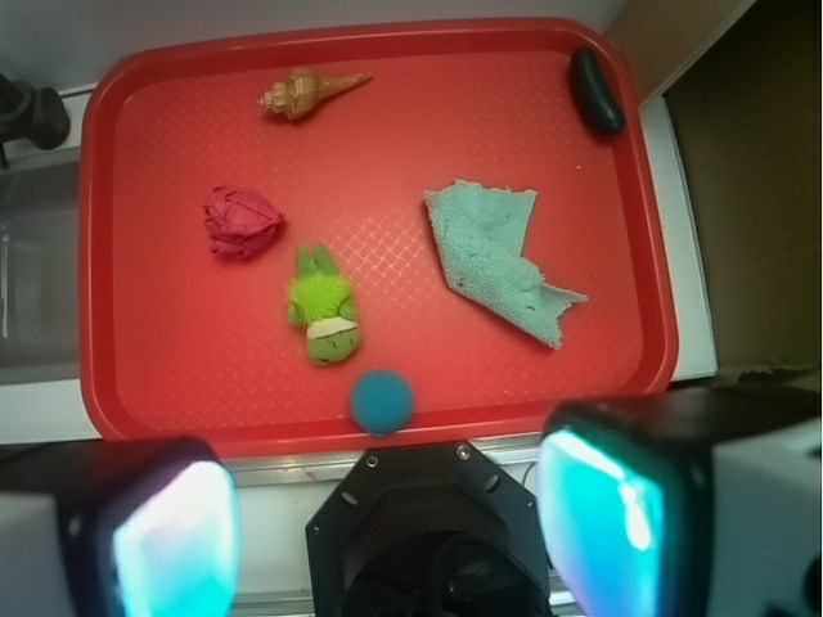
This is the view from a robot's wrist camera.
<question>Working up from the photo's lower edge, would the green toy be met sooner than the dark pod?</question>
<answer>yes</answer>
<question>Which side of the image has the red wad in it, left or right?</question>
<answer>left</answer>
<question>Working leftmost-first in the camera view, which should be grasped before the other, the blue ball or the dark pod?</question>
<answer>the blue ball</answer>
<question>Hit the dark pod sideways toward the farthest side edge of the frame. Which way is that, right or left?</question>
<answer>left</answer>
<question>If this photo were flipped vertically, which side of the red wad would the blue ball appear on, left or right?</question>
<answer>right</answer>
